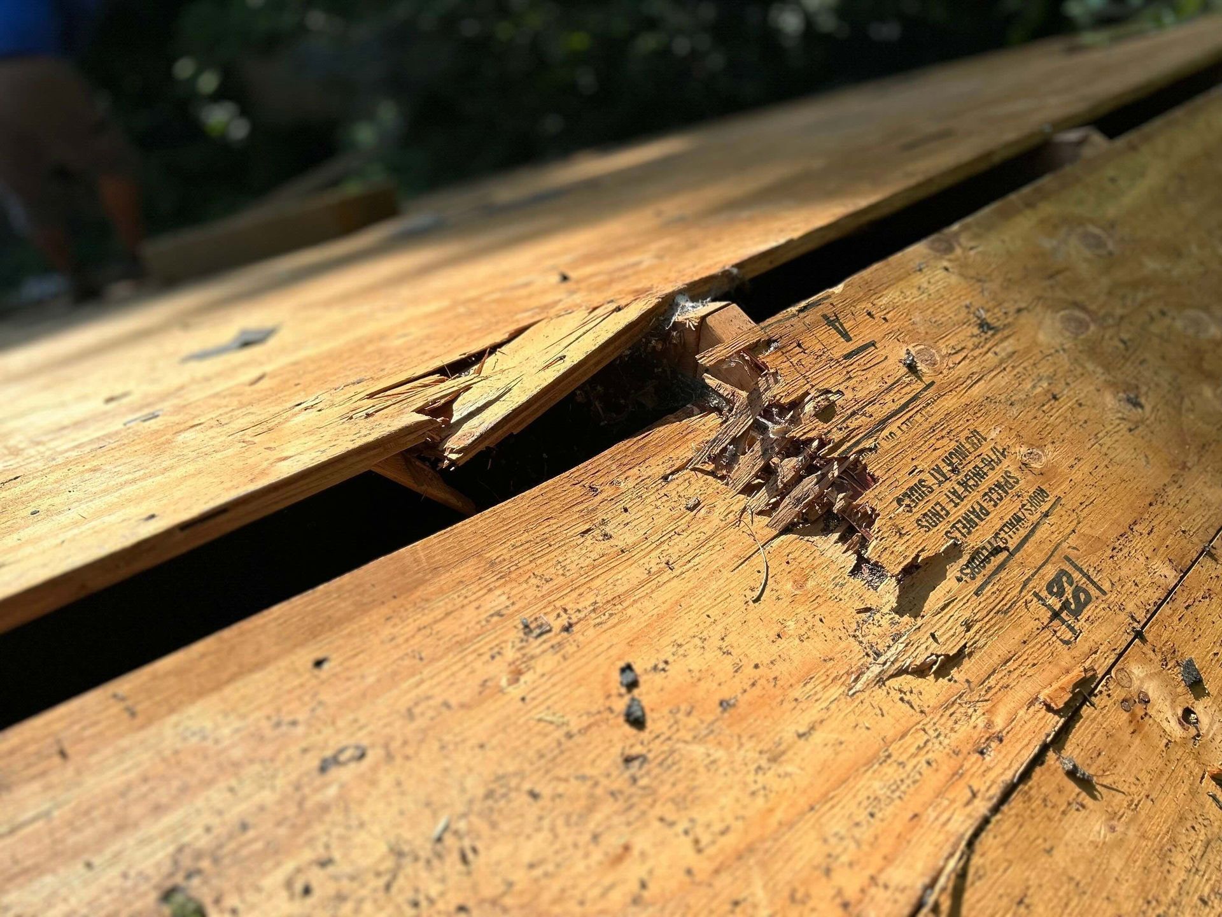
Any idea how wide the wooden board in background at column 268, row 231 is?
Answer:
About 0.15 metres.
